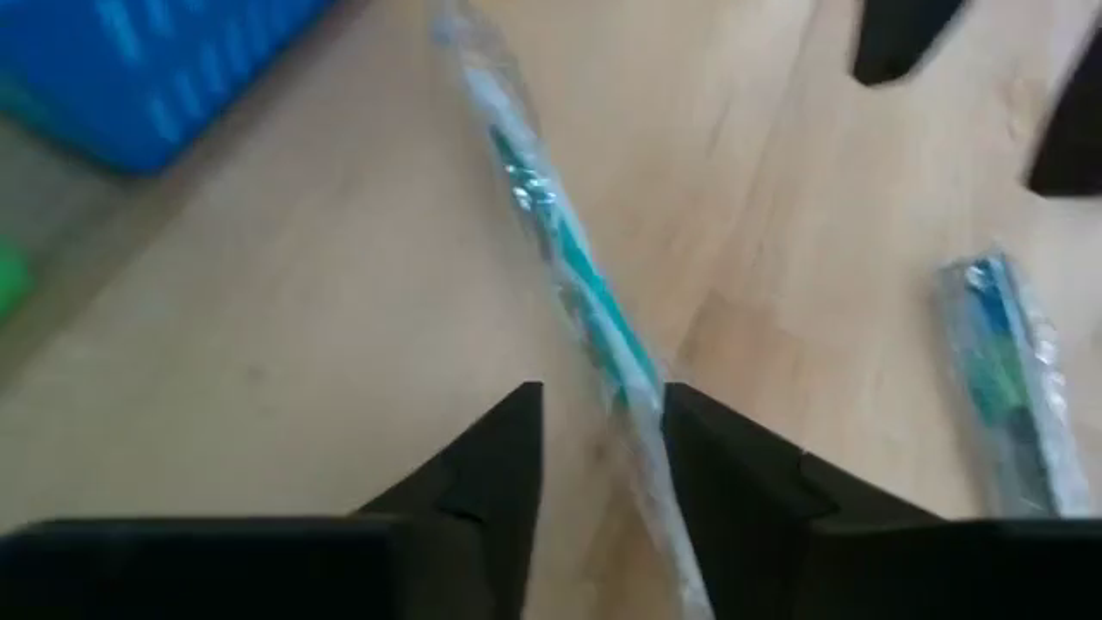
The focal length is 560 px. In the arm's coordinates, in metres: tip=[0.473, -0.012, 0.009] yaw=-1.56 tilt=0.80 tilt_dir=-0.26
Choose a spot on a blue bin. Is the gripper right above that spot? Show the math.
Blue bin: pixel (124, 69)
Spot straight below the gripper: (591, 423)
Error right in the image ≈ -0.088 m
Error up in the image ≈ 0.047 m
Image right, in the arm's axes = (cos(yaw), sin(yaw)) = (cos(-1.56), sin(-1.56)) = (0.011, -1.000)
Image up, in the arm's axes = (-sin(yaw), cos(yaw)) = (1.000, 0.011)
Move = error right * image right + error up * image up = -0.088 * (0.011, -1.000) + 0.047 * (1.000, 0.011) = (0.046, 0.089) m
Goal = tip + move = (0.473, -0.012) + (0.046, 0.089) = (0.519, 0.077) m
Length of the move = sqrt(0.046^2 + 0.089^2) = 0.100 m
Lined up (within 0.02 m)? 0.100 >= 0.02, so no
